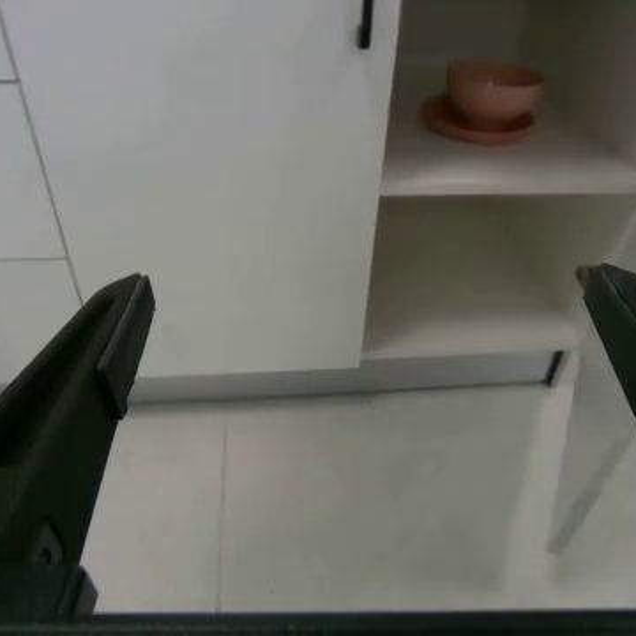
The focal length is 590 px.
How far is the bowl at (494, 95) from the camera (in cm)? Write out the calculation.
Physical span ≈ 12.7 cm
Edge pixels: (451, 95), (539, 95)
Apparent span = 539 − 451 = 88 px
Distance from the camera = focal length × physical span ÷ apparent span = 590 × 12.7 ÷ 88 = 85.1 cm
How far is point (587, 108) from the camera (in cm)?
92.2
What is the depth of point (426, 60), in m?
1.110
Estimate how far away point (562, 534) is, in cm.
83.6
